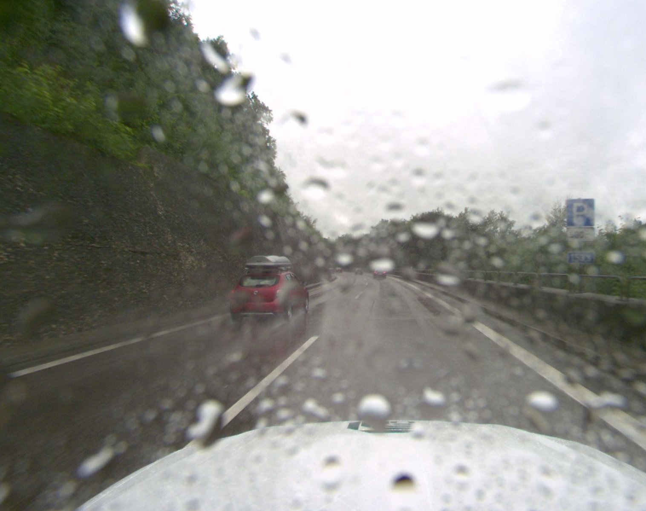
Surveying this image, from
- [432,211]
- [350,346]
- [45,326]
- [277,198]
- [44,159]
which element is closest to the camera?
[350,346]

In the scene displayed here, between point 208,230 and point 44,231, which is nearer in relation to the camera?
point 44,231

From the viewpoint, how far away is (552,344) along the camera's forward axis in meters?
7.15

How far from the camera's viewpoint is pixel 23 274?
9538 mm

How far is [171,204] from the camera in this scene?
17261 millimetres

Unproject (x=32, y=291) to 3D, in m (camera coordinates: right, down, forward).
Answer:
(-5.97, 0.76, 9.57)

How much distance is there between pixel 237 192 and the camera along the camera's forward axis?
29184mm

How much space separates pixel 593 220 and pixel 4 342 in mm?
11936

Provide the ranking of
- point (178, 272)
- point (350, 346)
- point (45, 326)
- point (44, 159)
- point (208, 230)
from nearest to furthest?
point (350, 346), point (45, 326), point (44, 159), point (178, 272), point (208, 230)

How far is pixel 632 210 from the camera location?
7.72 meters

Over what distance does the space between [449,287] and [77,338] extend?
19.2 m

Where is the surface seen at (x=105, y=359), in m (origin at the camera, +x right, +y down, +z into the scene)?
(-3.64, 1.77, 7.60)

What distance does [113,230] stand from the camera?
12899 millimetres

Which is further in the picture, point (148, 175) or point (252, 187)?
point (252, 187)

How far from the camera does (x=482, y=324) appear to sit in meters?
10.0

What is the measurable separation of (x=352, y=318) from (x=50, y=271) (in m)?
7.50

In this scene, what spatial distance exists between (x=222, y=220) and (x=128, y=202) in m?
7.75

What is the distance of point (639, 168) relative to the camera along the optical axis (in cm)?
762

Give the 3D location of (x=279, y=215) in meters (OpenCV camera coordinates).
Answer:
(-3.54, -3.56, 38.32)

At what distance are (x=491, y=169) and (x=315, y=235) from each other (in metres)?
50.6

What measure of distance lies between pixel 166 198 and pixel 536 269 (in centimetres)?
1359

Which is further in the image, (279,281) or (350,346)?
(279,281)

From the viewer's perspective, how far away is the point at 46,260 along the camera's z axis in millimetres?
10183
